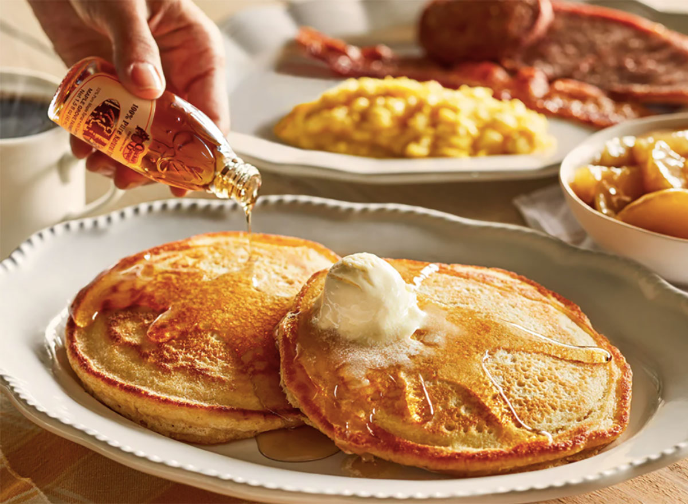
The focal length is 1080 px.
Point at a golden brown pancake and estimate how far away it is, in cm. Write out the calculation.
Pixel: (463, 375)
Endpoints: (281, 367), (628, 383)
Size in the image = sqrt((628 - 281)^2 + (383 - 367)^2) = 347 px
Actual size ≈ 13.5 cm
Distance = focal length * actual size / size in the image = 1080 * 13.5 / 347 = 42.0 cm
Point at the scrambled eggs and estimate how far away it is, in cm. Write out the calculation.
Pixel: (413, 120)
Endpoints: (282, 118), (547, 124)
Size in the image = sqrt((547 - 282)^2 + (124 - 118)^2) = 265 px
Actual size ≈ 15.5 cm
Distance = focal length * actual size / size in the image = 1080 * 15.5 / 265 = 63.2 cm
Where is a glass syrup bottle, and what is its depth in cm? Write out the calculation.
Pixel: (151, 133)
Endpoints: (61, 84), (257, 189)
Size in the image = sqrt((257 - 61)^2 + (189 - 84)^2) = 222 px
Actual size ≈ 9.5 cm
Distance = focal length * actual size / size in the image = 1080 * 9.5 / 222 = 46.2 cm
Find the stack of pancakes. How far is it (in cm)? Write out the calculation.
Pixel: (335, 386)
Endpoints: (71, 319), (628, 398)
Size in the image = sqrt((628 - 71)^2 + (398 - 319)^2) = 563 px
Actual size ≈ 22.4 cm
Distance = focal length * actual size / size in the image = 1080 * 22.4 / 563 = 43.0 cm
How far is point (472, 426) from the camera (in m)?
0.407
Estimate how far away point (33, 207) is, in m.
0.542
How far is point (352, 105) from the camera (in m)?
0.641
